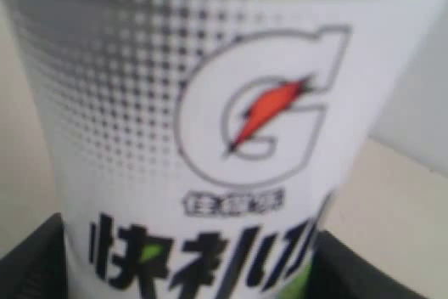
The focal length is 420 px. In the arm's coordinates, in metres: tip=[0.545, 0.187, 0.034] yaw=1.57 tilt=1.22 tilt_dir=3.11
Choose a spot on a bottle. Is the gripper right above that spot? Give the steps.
Bottle: at (213, 76)
Going straight down, the gripper lands: below the image
Offset right in the image ≈ -0.005 m
Offset up in the image ≈ -0.022 m (as if seen from straight overhead; perspective puts the point's pixel above the landing spot)
Image right, in the arm's axes = (cos(yaw), sin(yaw)) = (cos(1.57), sin(1.57)) = (0.001, 1.000)
Image up, in the arm's axes = (-sin(yaw), cos(yaw)) = (-1.000, 0.001)
Move = offset right × image right + offset up × image up = -0.005 × (0.001, 1.000) + (-0.022) × (-1.000, 0.001) = (0.022, -0.005) m
New position = tip + move = (0.545, 0.187) + (0.022, -0.005) = (0.567, 0.182) m
Distance to move = √(0.022² + (-0.005)²) = 0.023 m
Lined up (within 0.02 m)? 0.023 ≥ 0.02, so no
